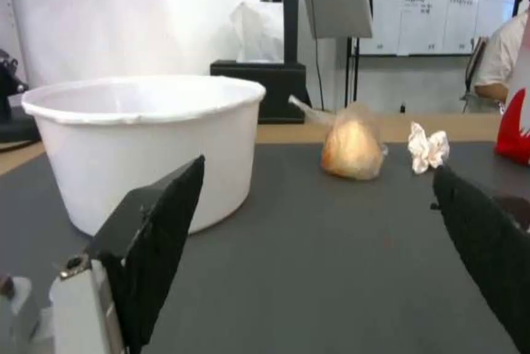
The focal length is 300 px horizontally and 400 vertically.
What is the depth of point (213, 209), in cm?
27.2
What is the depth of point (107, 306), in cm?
7.2
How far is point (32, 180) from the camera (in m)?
0.347
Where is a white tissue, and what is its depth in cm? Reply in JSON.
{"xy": [429, 151], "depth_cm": 42.3}
